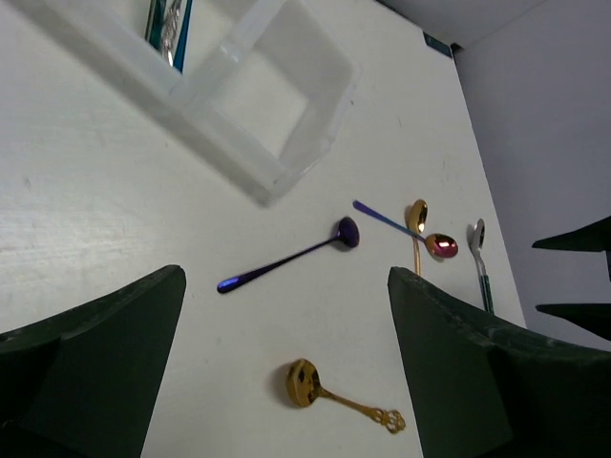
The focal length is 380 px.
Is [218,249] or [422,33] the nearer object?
[218,249]

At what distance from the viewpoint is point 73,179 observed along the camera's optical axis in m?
0.282

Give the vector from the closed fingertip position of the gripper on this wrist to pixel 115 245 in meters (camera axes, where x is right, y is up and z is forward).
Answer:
(-0.136, 0.007, 0.141)

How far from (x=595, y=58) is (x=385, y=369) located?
695mm

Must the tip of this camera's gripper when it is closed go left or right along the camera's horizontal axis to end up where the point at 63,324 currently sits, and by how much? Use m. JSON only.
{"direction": "left", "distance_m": 0.050}

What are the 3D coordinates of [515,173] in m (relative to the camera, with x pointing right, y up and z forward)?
(0.462, 0.127, 0.792)

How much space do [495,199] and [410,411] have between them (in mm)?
554

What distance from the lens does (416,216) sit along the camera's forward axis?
0.538m

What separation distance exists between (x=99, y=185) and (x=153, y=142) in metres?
0.062

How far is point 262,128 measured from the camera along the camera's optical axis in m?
0.410

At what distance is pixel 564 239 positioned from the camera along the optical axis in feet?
1.387

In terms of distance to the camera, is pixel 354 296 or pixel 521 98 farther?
pixel 521 98

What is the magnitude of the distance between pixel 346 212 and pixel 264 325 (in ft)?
0.602

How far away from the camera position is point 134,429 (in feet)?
0.352

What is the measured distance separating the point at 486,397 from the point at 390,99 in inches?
23.33

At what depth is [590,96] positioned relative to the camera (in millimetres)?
690

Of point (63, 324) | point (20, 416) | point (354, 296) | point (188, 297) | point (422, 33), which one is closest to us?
point (20, 416)

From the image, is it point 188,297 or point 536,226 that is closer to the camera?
point 188,297

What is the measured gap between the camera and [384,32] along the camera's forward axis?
63.5 cm

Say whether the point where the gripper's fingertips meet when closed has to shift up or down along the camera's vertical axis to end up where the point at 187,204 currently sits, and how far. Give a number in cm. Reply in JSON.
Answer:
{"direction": "up", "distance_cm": 4.2}

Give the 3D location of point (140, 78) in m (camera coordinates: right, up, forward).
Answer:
(-0.129, 0.126, 0.304)

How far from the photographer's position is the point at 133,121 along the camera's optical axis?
321mm

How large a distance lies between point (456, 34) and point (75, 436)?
94.7cm

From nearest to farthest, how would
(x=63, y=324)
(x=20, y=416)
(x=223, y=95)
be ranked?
(x=20, y=416), (x=63, y=324), (x=223, y=95)

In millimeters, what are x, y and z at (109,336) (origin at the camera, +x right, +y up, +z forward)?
(-48, -26, 94)

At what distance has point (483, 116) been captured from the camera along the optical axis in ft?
2.732

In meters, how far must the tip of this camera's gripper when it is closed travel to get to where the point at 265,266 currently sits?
0.224
